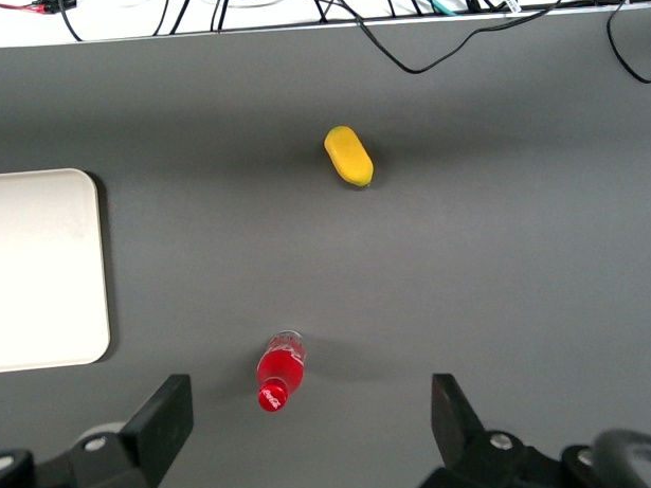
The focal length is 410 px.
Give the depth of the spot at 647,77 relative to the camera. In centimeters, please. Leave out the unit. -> 58.2
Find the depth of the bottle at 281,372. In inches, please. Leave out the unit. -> 16.9
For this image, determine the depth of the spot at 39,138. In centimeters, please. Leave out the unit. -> 56.5
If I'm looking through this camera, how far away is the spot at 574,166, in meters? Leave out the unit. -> 0.580
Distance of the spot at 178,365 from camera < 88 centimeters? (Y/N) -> Y
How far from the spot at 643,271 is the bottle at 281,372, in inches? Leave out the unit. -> 21.3
